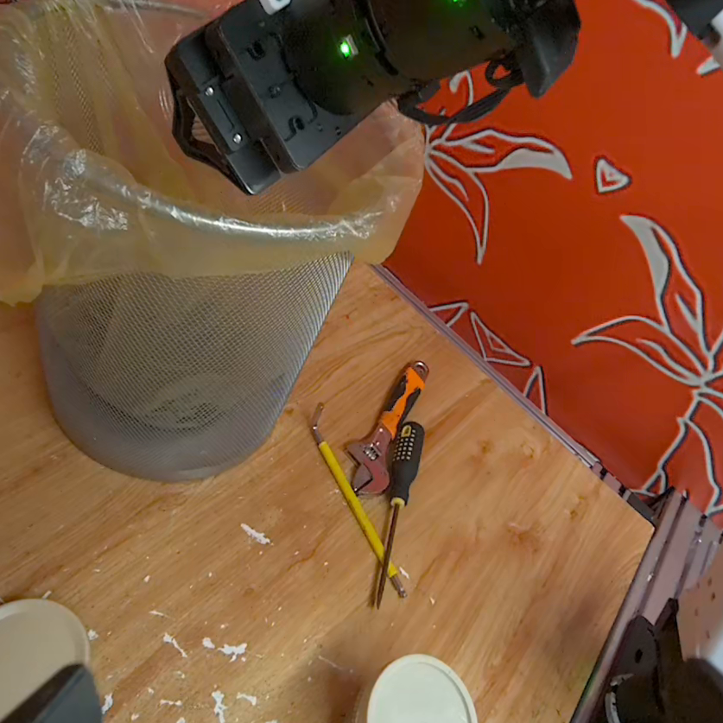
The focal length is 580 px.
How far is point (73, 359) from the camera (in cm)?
44.2
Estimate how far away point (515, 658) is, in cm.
52.2
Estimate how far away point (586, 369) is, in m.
0.781
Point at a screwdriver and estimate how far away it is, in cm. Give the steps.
Pixel: (407, 448)
Opposite edges: (378, 607), (412, 421)
Apparent size = √((412 − 378)² + (607 − 421)²) = 189 px
Actual size ≈ 18.3 cm
Distance from the camera = focal length × actual size ÷ apparent size = 580 × 18.3 ÷ 189 = 56.2 cm
